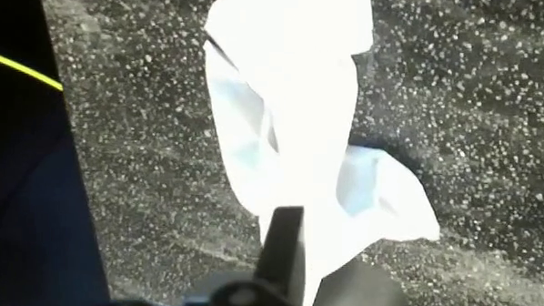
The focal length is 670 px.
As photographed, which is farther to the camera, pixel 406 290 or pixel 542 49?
pixel 406 290

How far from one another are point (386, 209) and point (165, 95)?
0.430 ft

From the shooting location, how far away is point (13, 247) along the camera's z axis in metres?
0.86

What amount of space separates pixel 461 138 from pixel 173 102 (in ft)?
0.50

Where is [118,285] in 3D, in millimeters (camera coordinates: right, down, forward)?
(-120, 105, 556)

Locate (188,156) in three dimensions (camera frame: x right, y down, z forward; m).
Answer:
(-0.047, 0.002, 0.394)

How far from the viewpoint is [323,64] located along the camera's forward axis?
0.904 ft

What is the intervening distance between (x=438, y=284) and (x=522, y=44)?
0.607 feet

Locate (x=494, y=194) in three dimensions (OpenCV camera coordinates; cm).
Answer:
(11.1, 2.1, 32.1)

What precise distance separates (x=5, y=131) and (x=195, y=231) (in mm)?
574

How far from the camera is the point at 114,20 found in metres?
0.33

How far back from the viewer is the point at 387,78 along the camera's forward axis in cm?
29.5

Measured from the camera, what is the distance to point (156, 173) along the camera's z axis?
1.372 ft

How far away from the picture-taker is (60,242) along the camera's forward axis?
87.3 centimetres

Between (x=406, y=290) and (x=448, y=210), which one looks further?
(x=406, y=290)

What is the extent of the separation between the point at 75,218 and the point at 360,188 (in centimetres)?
64.6

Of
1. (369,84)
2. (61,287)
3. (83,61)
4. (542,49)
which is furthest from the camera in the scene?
(61,287)

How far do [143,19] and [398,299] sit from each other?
0.23 metres

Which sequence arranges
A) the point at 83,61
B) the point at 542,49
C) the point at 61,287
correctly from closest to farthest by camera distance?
1. the point at 542,49
2. the point at 83,61
3. the point at 61,287

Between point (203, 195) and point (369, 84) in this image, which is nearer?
point (369, 84)

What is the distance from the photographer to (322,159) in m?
0.28

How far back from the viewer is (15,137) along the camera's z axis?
93.5 cm

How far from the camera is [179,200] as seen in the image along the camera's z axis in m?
0.43
